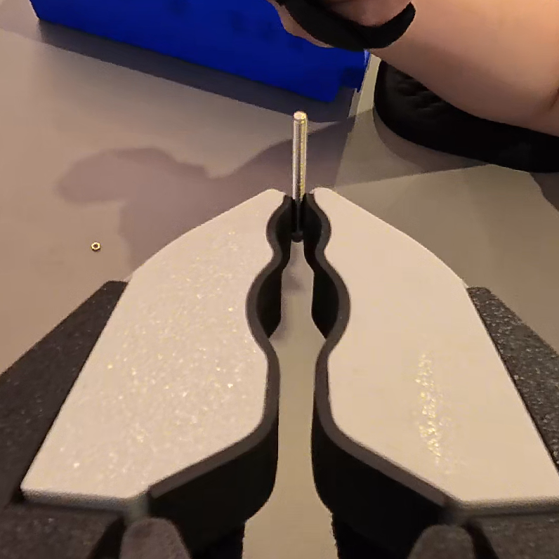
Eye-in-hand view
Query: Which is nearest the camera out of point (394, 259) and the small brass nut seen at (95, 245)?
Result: Weighing point (394, 259) against the small brass nut seen at (95, 245) for camera distance, the nearer is point (394, 259).
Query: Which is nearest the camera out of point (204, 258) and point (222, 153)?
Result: Weighing point (204, 258) against point (222, 153) for camera distance, the nearer is point (204, 258).
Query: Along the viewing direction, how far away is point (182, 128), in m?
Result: Point (182, 128) is at a depth of 0.441 m.
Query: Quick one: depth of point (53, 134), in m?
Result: In camera coordinates, point (53, 134) has a depth of 0.424 m.
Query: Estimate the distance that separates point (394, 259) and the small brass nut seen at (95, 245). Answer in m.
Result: The distance separating point (394, 259) and the small brass nut seen at (95, 245) is roughly 0.321 m.
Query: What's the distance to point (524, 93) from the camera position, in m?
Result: The camera sees point (524, 93) at a depth of 0.406 m.
